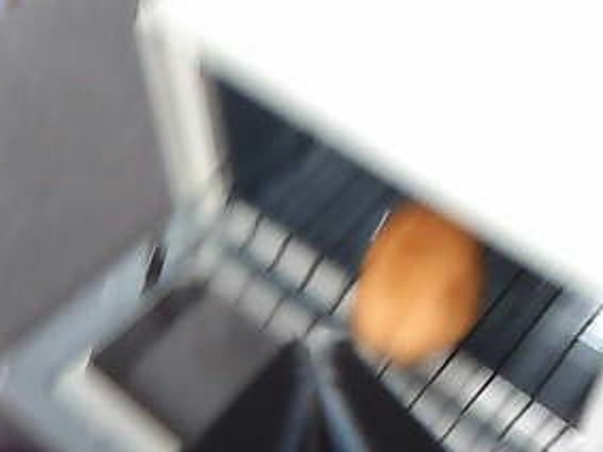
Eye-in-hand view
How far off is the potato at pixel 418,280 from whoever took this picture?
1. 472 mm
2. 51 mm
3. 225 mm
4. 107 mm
1.
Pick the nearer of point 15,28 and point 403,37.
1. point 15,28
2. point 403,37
2.
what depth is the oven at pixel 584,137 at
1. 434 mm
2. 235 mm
1.
